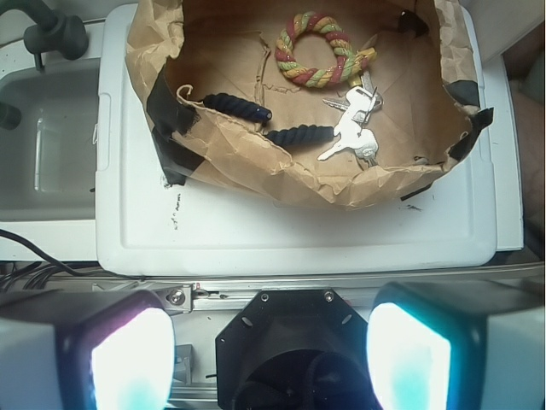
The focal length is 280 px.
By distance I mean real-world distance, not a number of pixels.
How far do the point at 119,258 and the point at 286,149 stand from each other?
0.206m

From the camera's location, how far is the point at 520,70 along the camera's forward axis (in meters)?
0.286

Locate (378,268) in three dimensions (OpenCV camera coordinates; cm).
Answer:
(12.0, 6.0, 28.1)

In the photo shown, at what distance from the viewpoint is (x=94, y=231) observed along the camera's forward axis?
29.7 cm

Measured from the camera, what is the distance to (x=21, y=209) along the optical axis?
308 mm

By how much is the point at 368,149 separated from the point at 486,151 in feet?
0.443

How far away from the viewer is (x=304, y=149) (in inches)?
11.38

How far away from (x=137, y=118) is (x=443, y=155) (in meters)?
0.299

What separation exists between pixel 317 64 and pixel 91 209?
0.291m

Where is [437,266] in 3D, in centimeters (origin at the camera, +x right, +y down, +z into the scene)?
(18.3, 5.9, 28.0)

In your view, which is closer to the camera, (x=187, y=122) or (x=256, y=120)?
(x=187, y=122)

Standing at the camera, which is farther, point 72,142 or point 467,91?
point 72,142

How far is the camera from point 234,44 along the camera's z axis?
0.957 ft

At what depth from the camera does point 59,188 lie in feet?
1.026

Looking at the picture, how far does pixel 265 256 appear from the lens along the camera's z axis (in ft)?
0.933

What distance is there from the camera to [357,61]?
0.262m

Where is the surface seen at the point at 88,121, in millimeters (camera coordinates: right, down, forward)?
(-198, -101, 315)

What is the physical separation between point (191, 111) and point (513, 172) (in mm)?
338

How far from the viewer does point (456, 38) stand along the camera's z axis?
180 mm

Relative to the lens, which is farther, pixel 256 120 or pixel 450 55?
pixel 256 120

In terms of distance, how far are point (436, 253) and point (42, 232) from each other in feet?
1.391
